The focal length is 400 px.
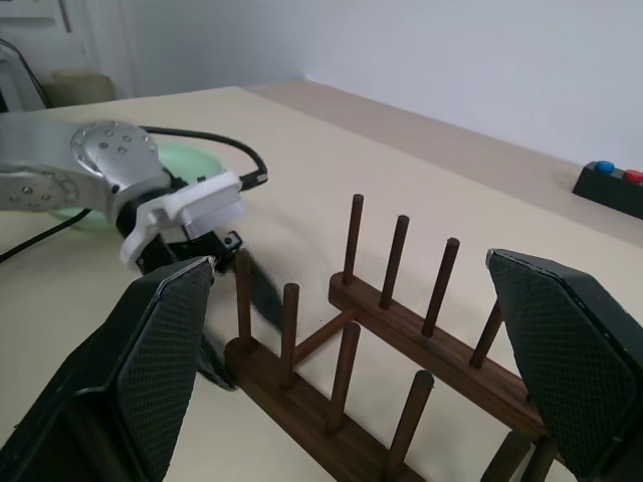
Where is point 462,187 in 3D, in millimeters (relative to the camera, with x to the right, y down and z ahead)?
(188, -67, 502)

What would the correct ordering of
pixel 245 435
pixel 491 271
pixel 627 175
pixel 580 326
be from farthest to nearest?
1. pixel 627 175
2. pixel 245 435
3. pixel 491 271
4. pixel 580 326

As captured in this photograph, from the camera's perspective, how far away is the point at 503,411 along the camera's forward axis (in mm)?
223

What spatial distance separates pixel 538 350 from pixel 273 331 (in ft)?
0.705

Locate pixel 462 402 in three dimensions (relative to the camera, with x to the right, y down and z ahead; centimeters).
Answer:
(9.0, 9.9, 23.8)

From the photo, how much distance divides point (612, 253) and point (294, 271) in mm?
319

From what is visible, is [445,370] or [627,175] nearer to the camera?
[445,370]

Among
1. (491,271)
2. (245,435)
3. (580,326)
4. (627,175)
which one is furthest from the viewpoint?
(627,175)

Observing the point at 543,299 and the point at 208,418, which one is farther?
the point at 208,418

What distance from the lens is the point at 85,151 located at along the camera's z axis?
0.253 meters

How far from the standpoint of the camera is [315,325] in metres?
0.285

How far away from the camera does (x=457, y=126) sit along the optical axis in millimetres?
722

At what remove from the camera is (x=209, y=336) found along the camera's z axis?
267 mm

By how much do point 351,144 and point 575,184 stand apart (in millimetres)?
319

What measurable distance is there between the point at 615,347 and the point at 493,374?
197 millimetres

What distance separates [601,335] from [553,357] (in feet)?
0.044

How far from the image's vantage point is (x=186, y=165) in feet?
1.525

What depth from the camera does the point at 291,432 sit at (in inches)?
8.40

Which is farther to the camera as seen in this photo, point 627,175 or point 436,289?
point 627,175

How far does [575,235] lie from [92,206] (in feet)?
1.489

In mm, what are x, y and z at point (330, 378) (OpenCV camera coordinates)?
(10, 87, 248)

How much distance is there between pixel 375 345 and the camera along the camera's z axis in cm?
27.3

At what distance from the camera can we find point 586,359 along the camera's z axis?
67 mm
